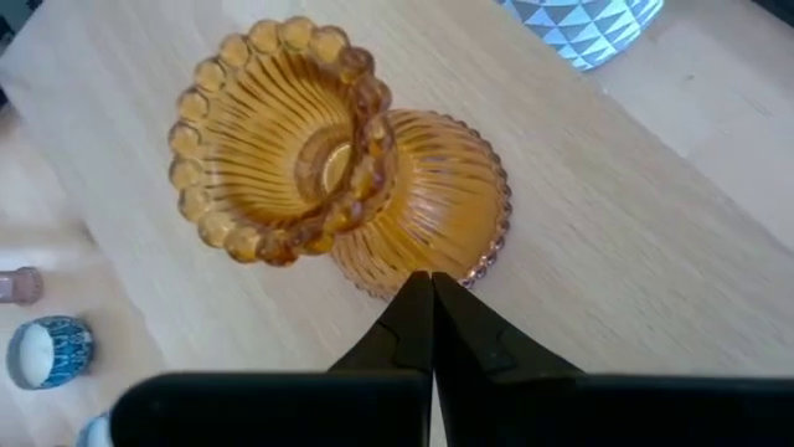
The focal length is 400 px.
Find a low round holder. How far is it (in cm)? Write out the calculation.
Position in the image: (313, 173)
Opposite edges: (179, 116), (507, 199)
Size in pixels = sqrt((507 - 179)^2 + (199 - 116)^2) = 338 px
Physical size: about 9.7 cm
Distance from the camera = focal length * physical size / size in pixels = 400 * 9.7 / 338 = 11.5 cm
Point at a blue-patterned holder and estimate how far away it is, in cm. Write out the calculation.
Position in the image: (70, 333)
Opposite edges: (41, 317), (57, 385)
Size in pixels = sqrt((57 - 41)^2 + (385 - 317)^2) = 70 px
Physical size: about 6.0 cm
Distance from the camera = focal length * physical size / size in pixels = 400 * 6.0 / 70 = 34.3 cm
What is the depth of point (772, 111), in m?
0.237
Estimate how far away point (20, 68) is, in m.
0.214
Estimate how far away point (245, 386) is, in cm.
3.4
